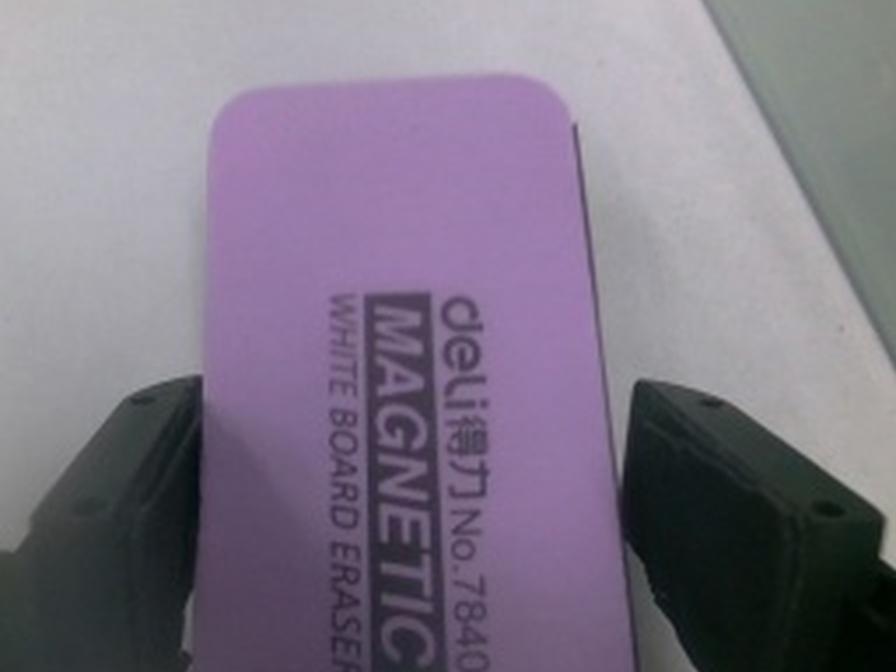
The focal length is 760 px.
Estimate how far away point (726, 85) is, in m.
0.13
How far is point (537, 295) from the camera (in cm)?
8.2
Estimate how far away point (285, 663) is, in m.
0.07
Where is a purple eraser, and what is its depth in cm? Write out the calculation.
Pixel: (414, 631)
Endpoints: (204, 440), (610, 440)
Span in pixels = 610 - 204 = 406 px
Real span ~ 4.2 cm
Distance from the camera = focal length * real span / span in pixels = 760 * 4.2 / 406 = 7.9 cm
